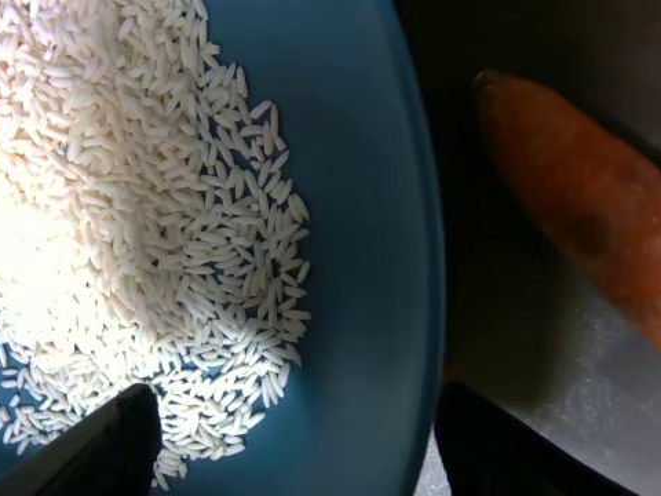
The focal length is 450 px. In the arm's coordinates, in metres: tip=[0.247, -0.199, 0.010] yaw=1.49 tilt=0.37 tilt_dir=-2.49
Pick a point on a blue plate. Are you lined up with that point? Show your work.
Blue plate: pixel (336, 442)
Going straight down, the gripper lands at: (301, 384)
Error right in the image ~ 0.011 m
Error up in the image ~ -0.007 m
Image right, in the arm's axes = (cos(yaw), sin(yaw)) = (cos(1.49), sin(1.49)) = (0.081, 0.997)
Image up, in the arm's axes = (-sin(yaw), cos(yaw)) = (-0.997, 0.081)
Move = error right * image right + error up * image up = 0.011 * (0.081, 0.997) + (-0.007) * (-0.997, 0.081) = (0.008, 0.010) m
Target = tip + move = (0.247, -0.199) + (0.008, 0.010) = (0.255, -0.189) m
Length of the move = sqrt(0.008**2 + 0.010**2) = 0.013 m
Lined up (within 0.02 m)? 0.013 < 0.02, so yes
